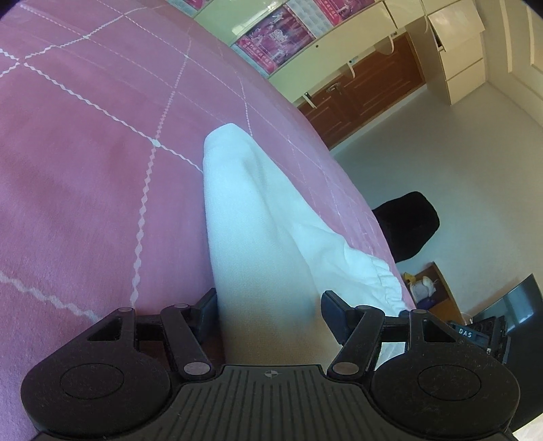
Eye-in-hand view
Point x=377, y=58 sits 203 centimeters from the camera.
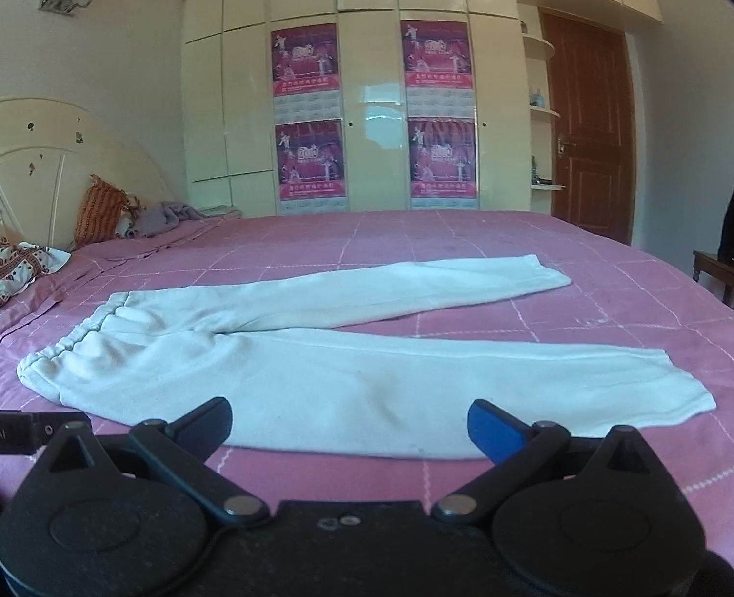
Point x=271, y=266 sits 73 centimeters from the camera.
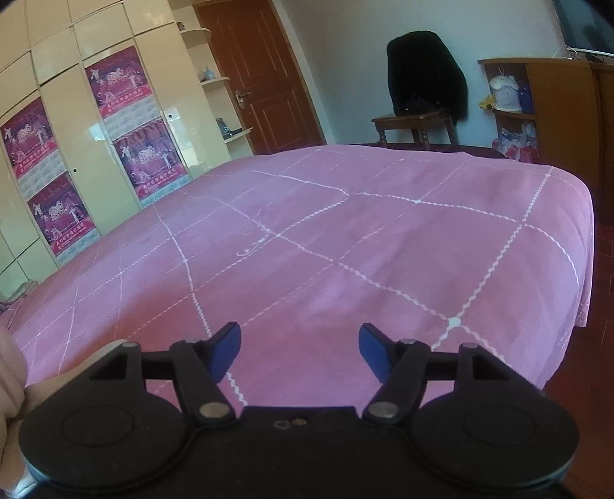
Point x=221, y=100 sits 213 centimeters from the camera.
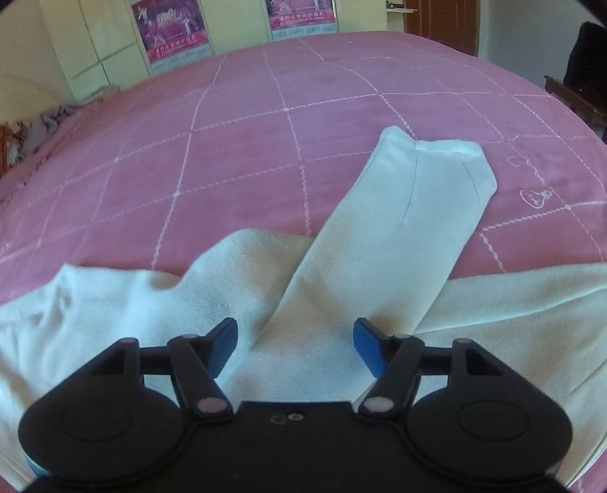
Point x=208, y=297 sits 19 centimeters from the camera.
